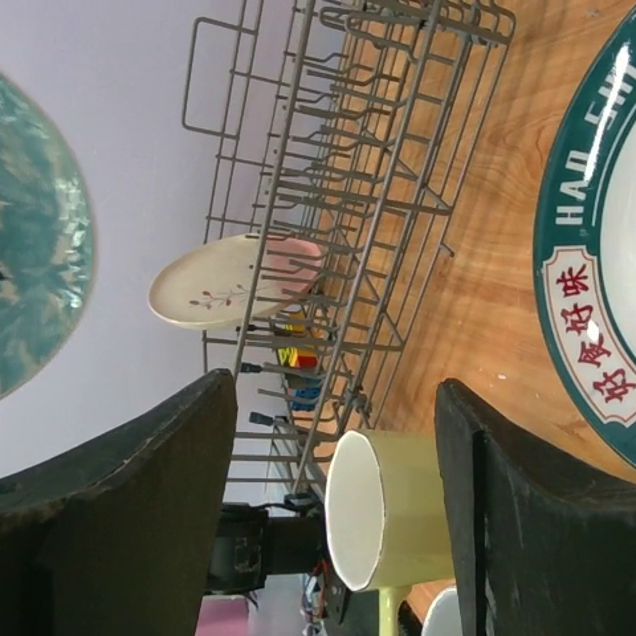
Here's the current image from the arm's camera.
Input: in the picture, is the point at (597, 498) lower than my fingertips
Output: Yes.
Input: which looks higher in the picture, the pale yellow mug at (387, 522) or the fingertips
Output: The fingertips.
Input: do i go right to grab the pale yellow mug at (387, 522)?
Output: Yes.
